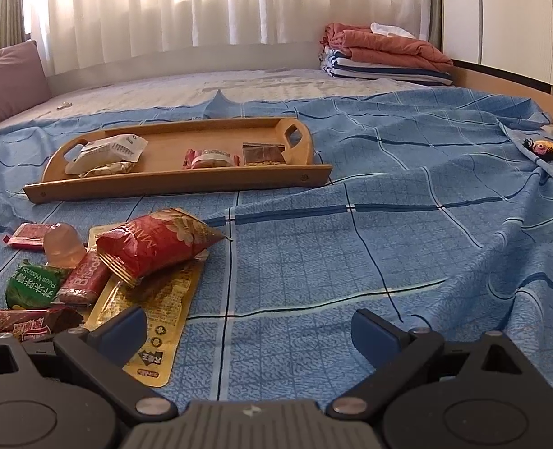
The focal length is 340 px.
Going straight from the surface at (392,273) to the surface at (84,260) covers 0.233 m.
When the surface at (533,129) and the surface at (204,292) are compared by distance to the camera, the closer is the surface at (204,292).
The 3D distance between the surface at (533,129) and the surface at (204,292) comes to 0.773 m.
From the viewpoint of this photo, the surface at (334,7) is 1.455 m away.
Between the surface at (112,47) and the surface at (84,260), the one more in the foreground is the surface at (84,260).
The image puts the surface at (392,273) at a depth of 0.233 m.
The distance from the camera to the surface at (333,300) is 0.213 m.
